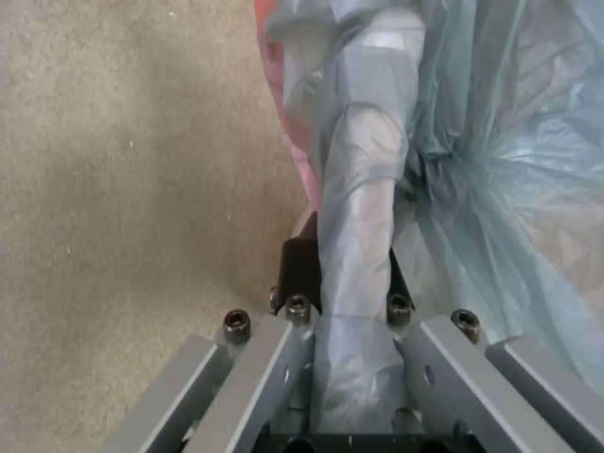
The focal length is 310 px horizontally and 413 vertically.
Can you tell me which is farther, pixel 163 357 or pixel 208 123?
pixel 208 123

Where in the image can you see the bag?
[359,207]

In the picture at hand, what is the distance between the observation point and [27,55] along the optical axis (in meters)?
0.294

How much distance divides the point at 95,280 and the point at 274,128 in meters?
0.206

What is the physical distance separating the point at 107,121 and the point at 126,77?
1.55 inches

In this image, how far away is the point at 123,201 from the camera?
11.69 inches

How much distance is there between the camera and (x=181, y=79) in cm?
32.4

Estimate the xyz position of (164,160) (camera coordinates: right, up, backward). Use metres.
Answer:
(-0.140, 0.050, -0.310)

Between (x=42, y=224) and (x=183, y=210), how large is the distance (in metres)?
0.123

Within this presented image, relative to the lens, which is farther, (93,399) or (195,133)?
(195,133)

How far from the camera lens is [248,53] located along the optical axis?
344 mm

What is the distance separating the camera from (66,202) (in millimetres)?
286

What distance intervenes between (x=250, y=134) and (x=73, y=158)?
0.556 ft

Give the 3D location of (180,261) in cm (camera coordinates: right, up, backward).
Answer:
(-11.8, -2.5, -29.5)

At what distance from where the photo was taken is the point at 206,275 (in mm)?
298

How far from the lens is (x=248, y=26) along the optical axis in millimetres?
350

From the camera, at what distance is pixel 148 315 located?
0.283 meters
